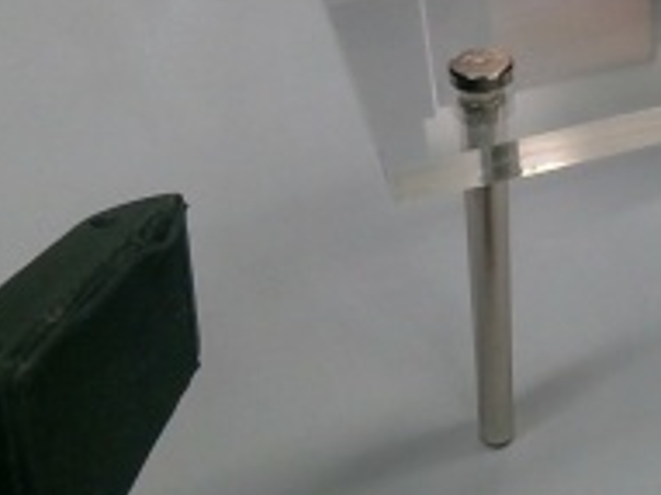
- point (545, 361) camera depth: 13.9 cm
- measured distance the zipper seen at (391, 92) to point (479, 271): no zipper in view
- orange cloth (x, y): not in view
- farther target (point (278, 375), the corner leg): point (278, 375)
